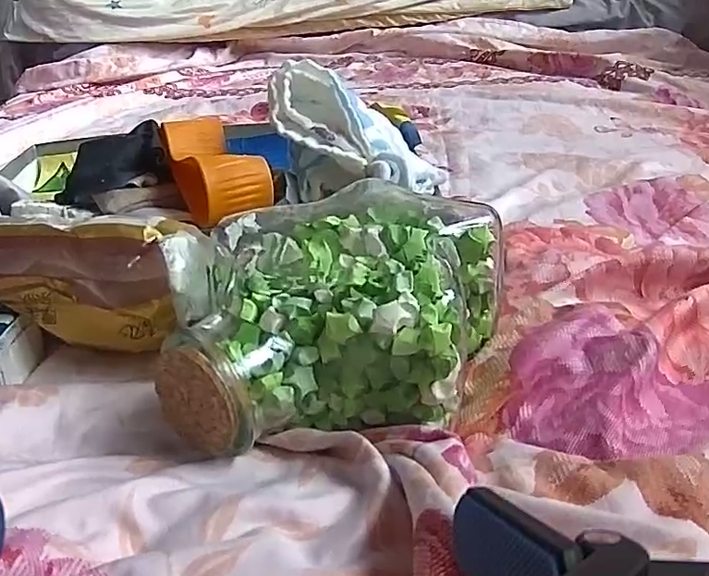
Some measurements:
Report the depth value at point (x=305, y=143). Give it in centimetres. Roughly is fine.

about 41 centimetres

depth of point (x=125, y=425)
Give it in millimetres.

about 283 millimetres

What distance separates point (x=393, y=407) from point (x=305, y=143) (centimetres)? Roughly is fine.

about 19 centimetres

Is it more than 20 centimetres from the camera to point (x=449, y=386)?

yes

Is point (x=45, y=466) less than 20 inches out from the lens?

yes

